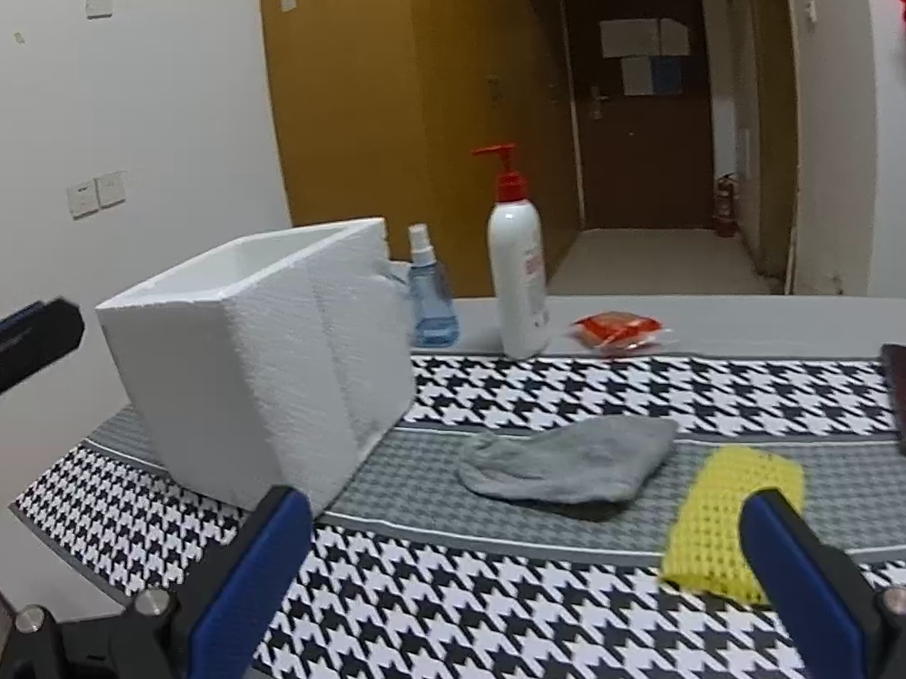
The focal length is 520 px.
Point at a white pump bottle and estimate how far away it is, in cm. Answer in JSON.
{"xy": [517, 267], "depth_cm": 45.5}
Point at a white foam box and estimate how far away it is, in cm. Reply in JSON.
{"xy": [263, 351], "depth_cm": 26.3}
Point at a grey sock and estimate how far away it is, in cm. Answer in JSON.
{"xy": [570, 458], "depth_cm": 32.9}
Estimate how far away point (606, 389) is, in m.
0.429
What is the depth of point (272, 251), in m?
0.411
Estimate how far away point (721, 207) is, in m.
3.491
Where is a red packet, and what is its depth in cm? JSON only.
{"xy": [618, 330], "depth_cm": 47.4}
